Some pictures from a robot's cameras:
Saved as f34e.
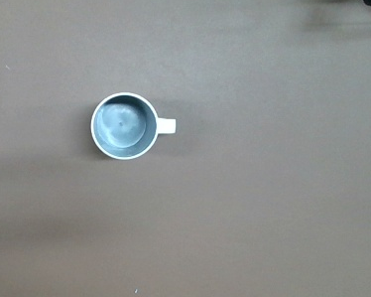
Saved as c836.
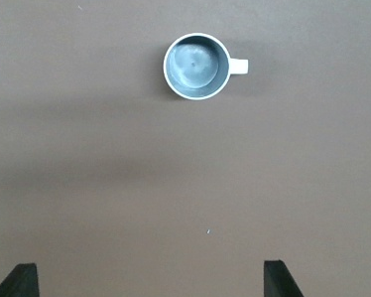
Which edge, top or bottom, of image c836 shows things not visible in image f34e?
Bottom.
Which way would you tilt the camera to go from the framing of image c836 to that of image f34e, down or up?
Up.
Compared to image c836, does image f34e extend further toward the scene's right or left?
Right.
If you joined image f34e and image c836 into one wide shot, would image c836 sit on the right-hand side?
No.
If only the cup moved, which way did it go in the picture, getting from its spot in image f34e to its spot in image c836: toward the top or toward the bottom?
Toward the top.
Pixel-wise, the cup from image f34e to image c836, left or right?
Right.
